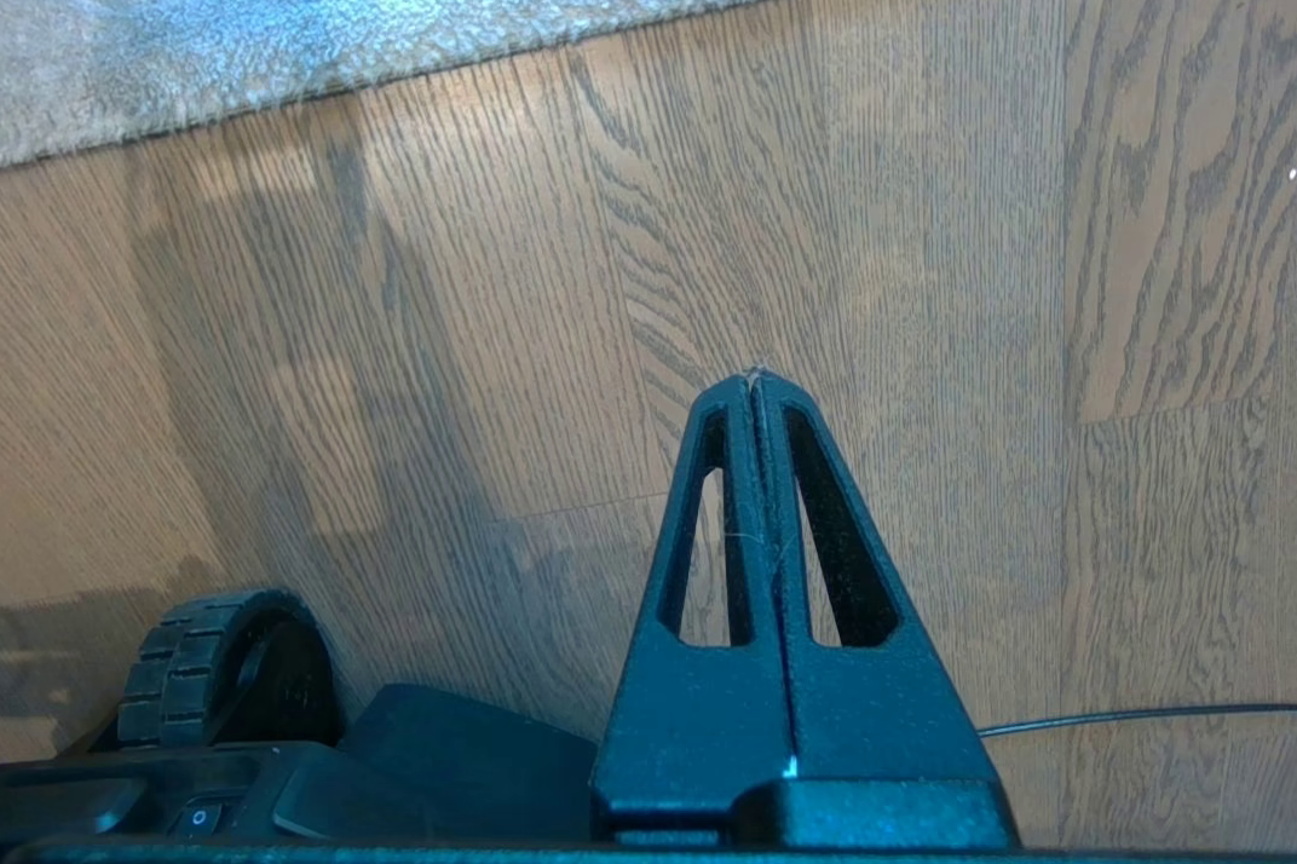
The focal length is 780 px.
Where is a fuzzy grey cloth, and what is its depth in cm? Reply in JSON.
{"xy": [53, 73], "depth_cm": 39.9}
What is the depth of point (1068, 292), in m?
0.45
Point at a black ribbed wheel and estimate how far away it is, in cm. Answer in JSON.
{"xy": [231, 656], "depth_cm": 46.5}
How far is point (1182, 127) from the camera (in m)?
0.41
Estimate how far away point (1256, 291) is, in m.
0.45
